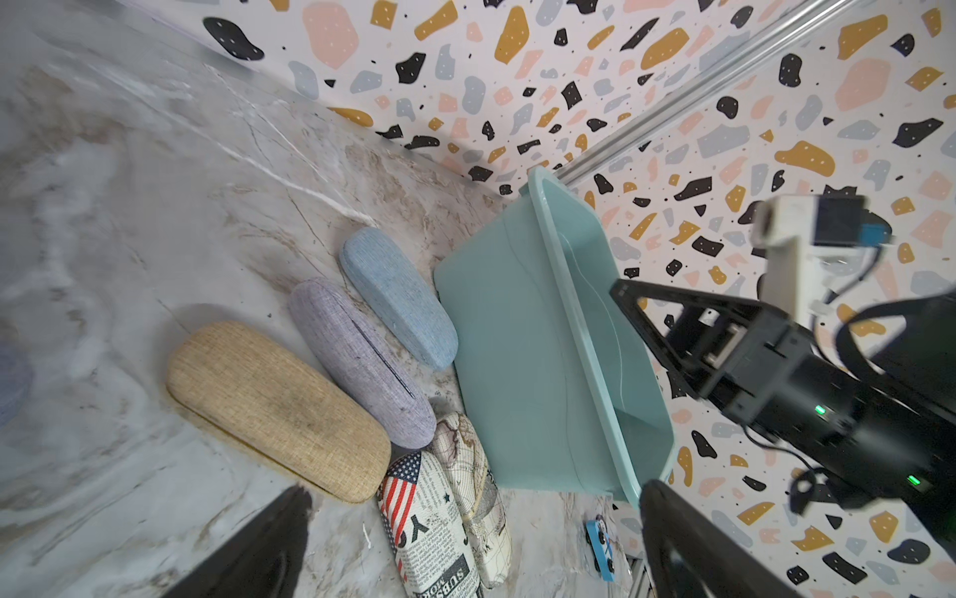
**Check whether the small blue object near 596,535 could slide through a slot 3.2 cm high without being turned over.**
yes

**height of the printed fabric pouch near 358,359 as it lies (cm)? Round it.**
6

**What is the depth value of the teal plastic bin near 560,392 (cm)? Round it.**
31

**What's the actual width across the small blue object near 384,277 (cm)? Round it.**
6

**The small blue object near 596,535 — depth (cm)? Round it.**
50

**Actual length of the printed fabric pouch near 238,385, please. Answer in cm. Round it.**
16

